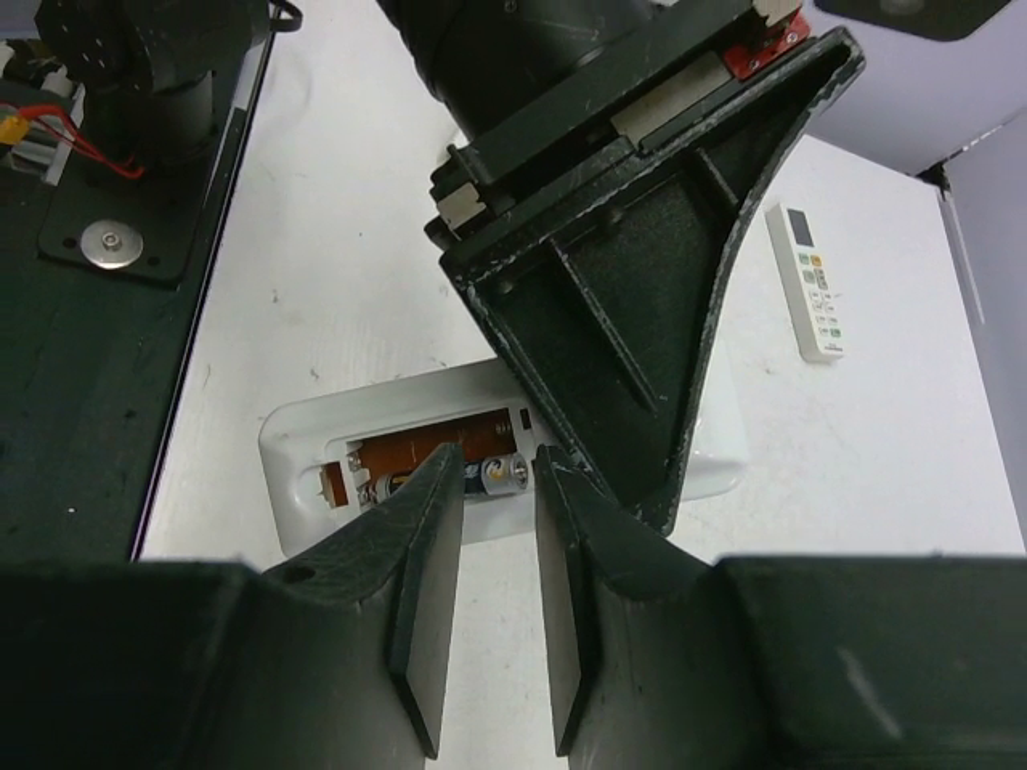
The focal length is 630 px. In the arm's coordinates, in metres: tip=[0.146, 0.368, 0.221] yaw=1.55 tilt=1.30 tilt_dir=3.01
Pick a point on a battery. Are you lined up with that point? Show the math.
Battery: at (490, 477)
Going straight down, the gripper lands at: (475, 477)
Offset right in the picture ≈ 0.004 m
Offset up in the picture ≈ 0.000 m
Picture right, in the arm's axes = (cos(yaw), sin(yaw)) = (cos(1.55), sin(1.55)) = (0.021, 1.000)
Picture up, in the arm's axes = (-sin(yaw), cos(yaw)) = (-1.000, 0.021)
Move = offset right × picture right + offset up × picture up = 0.004 × (0.021, 1.000) + 0.000 × (-1.000, 0.021) = (0.000, 0.004) m
Target = tip + move = (0.146, 0.368) + (0.000, 0.004) = (0.146, 0.372) m
Distance to move = √(0.000² + 0.004²) = 0.004 m
Lined up (within 0.02 m)? 0.004 < 0.02, so yes
